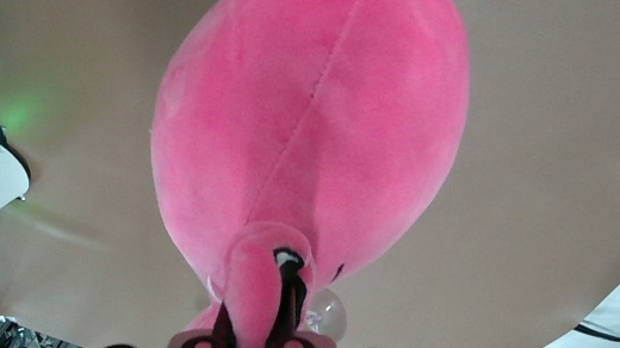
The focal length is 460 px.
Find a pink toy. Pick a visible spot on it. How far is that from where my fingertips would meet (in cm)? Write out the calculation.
Where the fingertips would meet: pixel (259, 333), depth ~ 16.4 cm
Pink toy: pixel (310, 115), depth ~ 16.8 cm
Forward = object depth - fingertip depth = 16.8 - 16.4 = 0.4 cm
Right of the fingertips ~ 1.8 cm
Down from the fingertips ~ -7.8 cm
Distance = sqrt(forward**2 + right**2 + down**2) = sqrt(0.4**2 + 1.8**2 + (-7.8)**2) = 8.0 cm
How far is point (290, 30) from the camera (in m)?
0.17
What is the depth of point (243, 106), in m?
0.17
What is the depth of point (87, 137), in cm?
72.2
